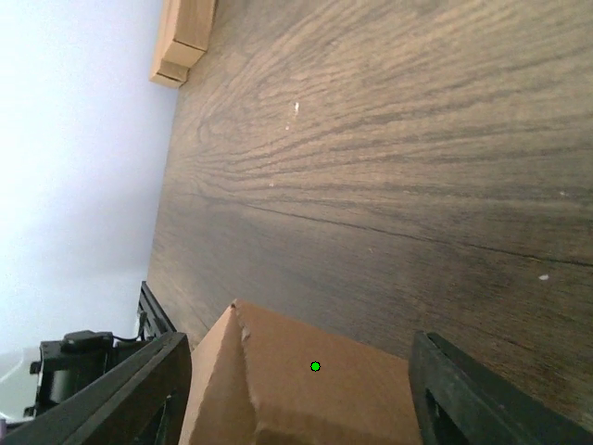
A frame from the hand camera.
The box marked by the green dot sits 11 cm from the camera.
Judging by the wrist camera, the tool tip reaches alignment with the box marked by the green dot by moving down.
